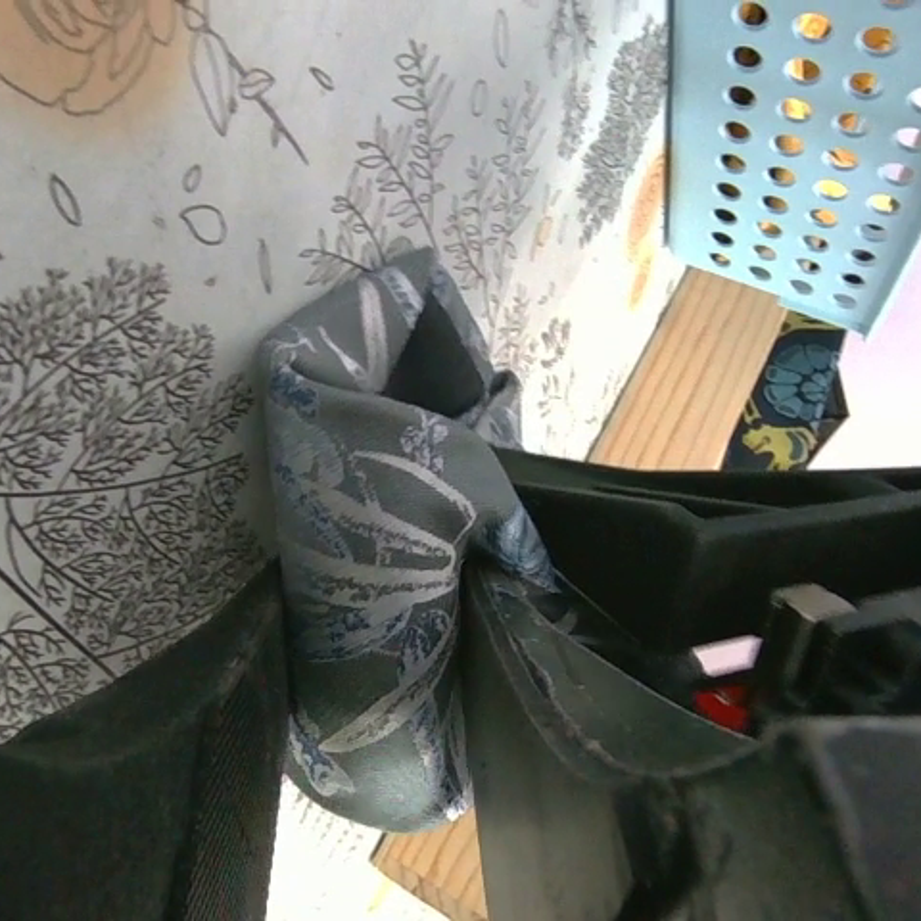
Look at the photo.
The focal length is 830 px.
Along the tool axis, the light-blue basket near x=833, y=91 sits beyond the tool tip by 136 mm.
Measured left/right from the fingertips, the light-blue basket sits 121 mm right.
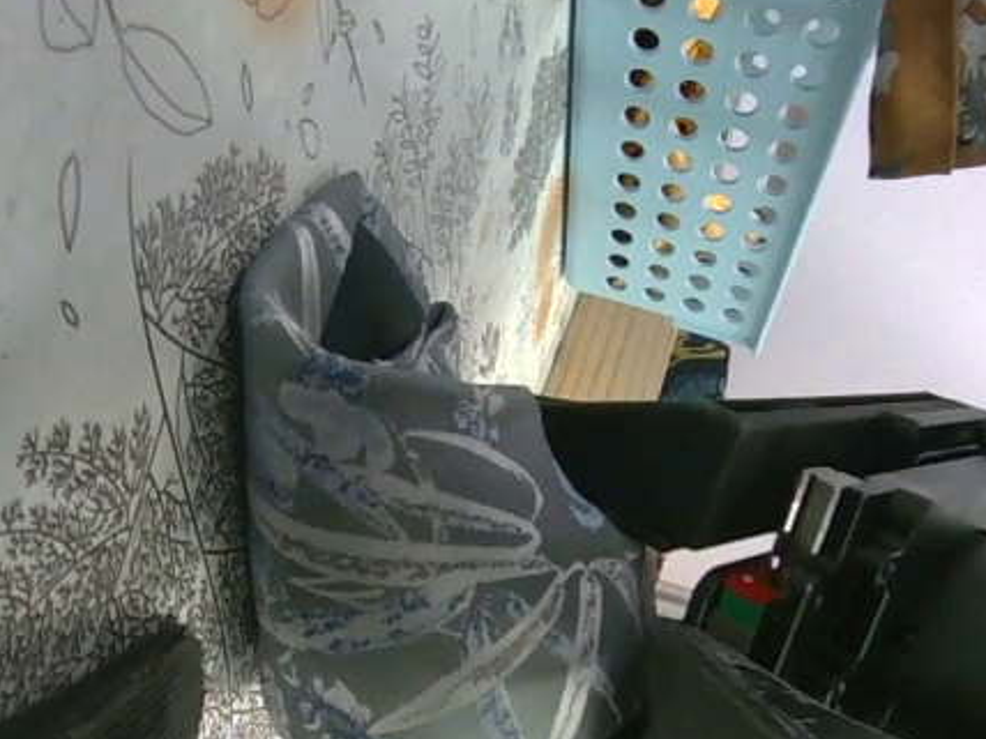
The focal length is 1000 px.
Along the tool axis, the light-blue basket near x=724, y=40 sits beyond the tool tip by 196 mm.
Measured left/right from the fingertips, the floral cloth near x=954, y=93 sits 117 mm right.
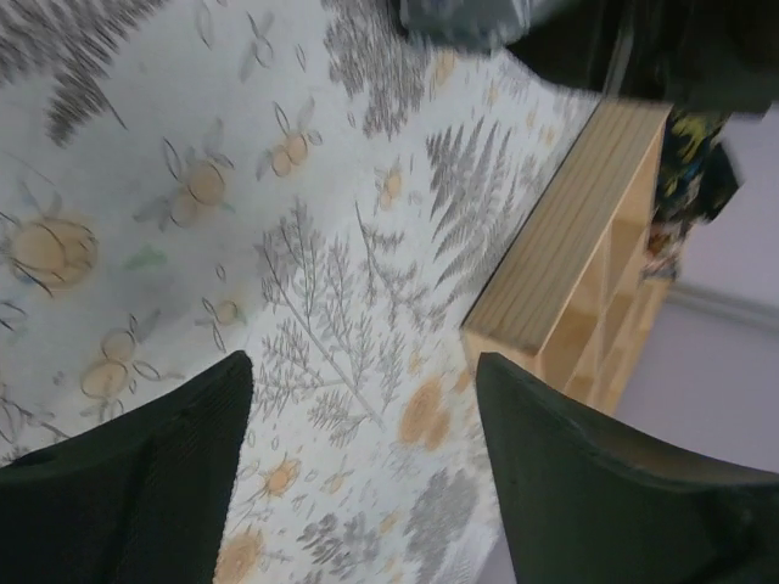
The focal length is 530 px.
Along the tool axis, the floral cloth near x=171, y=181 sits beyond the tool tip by 33 mm.
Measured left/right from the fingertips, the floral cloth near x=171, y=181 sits 52 mm left.
